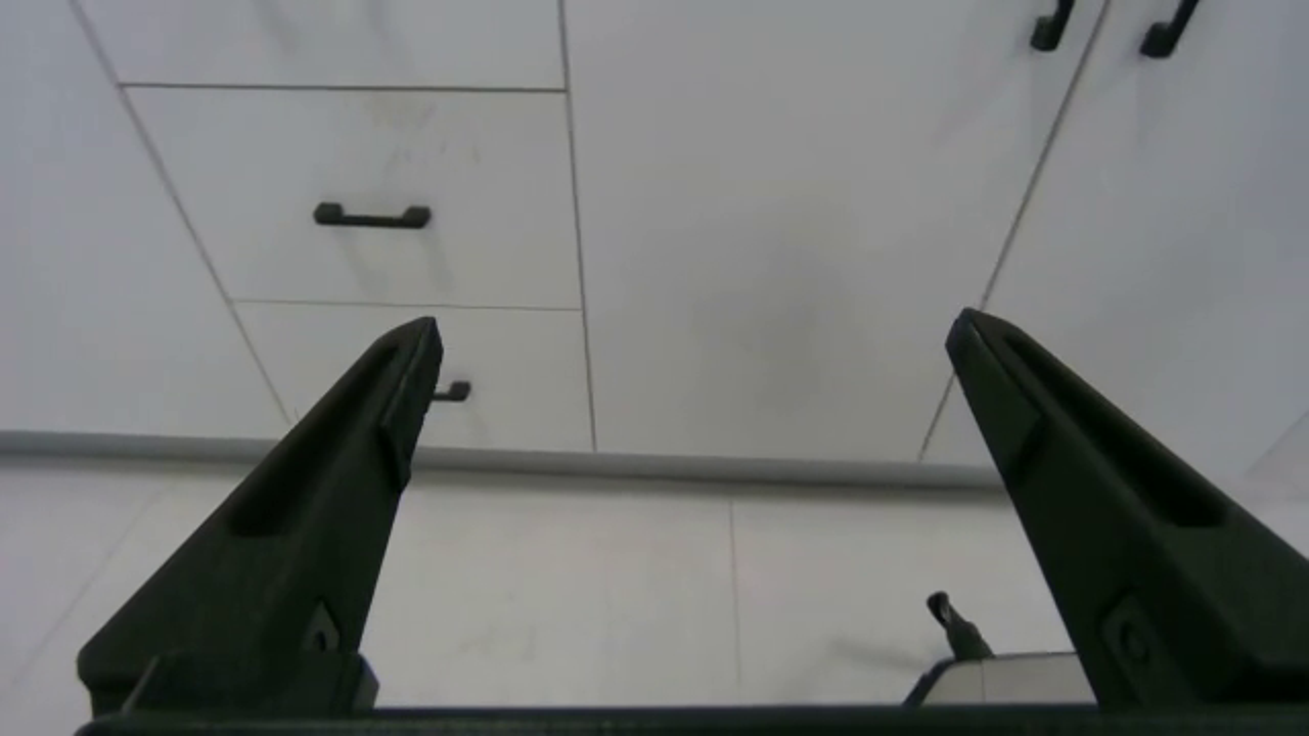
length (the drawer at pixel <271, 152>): 36.6 centimetres.
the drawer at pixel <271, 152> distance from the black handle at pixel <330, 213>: 6.8 centimetres.
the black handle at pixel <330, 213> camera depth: 60.6 centimetres.
